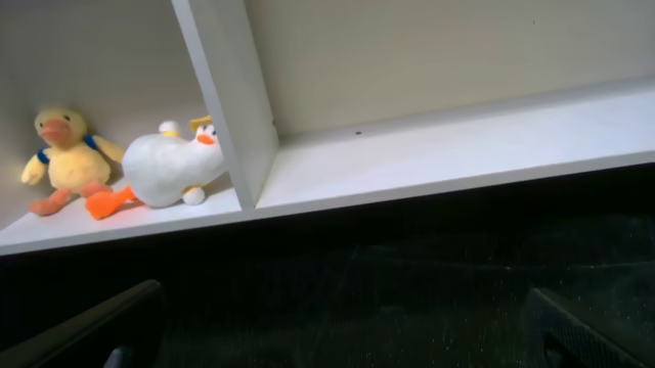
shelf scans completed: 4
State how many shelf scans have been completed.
4 shelf scans have been completed.
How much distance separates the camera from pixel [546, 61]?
44.5 cm, roughly.
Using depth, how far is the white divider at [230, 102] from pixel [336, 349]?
23.0 cm or so.
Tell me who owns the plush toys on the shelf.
I can't tell who owns them from the photo.
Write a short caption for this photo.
Plush toys in a shelf corner
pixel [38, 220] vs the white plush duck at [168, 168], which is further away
Pixel [38, 220] is farther.
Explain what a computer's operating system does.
An operating system manages a computer's hardware and lets other programs run on it.
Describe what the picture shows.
Two plush ducks, one yellow and one white, sit in the left compartment of a white shelf, while the compartment to the right looks mostly empty and the area below is dark.
